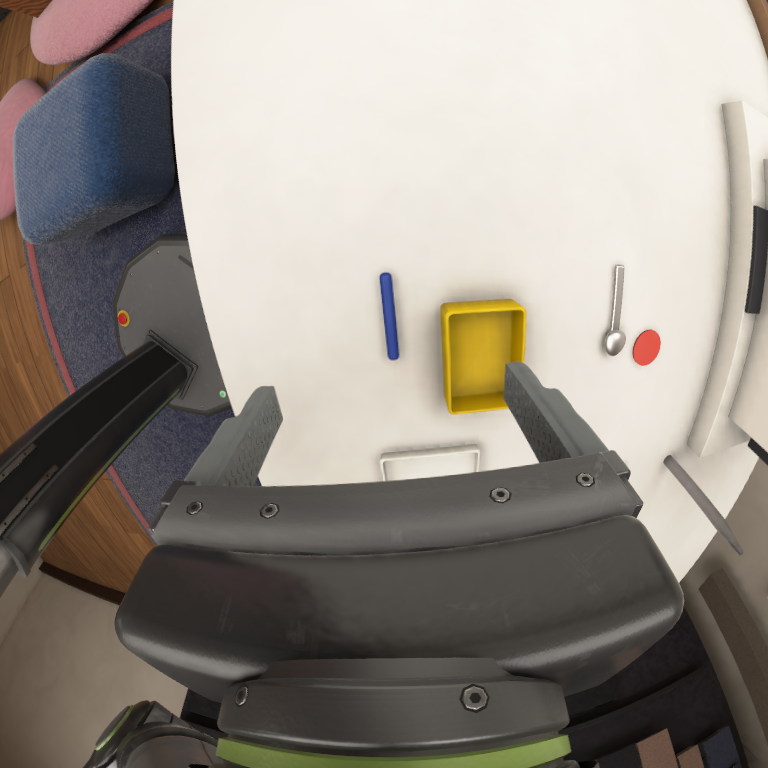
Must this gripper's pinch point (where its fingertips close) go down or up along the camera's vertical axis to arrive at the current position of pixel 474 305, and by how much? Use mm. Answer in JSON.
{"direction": "up", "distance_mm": 65}

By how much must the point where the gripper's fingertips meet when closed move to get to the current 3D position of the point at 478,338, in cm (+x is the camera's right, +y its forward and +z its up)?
(7.7, 12.1, 4.3)

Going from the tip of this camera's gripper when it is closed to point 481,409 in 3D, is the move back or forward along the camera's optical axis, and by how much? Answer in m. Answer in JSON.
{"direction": "forward", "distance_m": 0.121}

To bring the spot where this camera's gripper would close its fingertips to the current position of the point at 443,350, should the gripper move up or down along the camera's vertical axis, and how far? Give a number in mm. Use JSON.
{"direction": "up", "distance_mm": 32}

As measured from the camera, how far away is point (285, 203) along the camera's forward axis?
239 millimetres

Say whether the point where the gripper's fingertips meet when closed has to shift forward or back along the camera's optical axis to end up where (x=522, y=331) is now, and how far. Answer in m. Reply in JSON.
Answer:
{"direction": "forward", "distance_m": 0.090}

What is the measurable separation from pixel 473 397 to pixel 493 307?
9.0 centimetres

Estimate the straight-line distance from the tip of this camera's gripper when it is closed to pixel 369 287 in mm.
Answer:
134

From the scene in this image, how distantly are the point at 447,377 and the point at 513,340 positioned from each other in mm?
68

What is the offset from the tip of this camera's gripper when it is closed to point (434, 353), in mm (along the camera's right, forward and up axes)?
(41, 131, 30)

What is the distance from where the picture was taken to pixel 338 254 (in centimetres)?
25.8

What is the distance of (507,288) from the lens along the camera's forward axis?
0.267 m

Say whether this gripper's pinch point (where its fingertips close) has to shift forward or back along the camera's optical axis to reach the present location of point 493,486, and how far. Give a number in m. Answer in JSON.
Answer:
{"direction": "back", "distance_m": 0.094}

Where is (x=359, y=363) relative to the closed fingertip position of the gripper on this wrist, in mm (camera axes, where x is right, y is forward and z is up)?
(-24, 136, 22)

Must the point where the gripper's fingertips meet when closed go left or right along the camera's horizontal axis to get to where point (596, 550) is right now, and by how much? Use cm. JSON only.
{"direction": "right", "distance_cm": 3.6}

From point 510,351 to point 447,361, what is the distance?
0.066 metres

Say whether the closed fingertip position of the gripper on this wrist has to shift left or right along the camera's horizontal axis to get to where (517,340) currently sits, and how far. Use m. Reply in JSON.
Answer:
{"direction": "right", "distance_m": 0.107}

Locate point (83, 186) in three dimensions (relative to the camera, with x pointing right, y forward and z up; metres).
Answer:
(-0.708, 0.496, 0.465)

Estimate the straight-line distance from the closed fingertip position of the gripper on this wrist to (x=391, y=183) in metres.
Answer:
0.171

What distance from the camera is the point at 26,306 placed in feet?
3.192
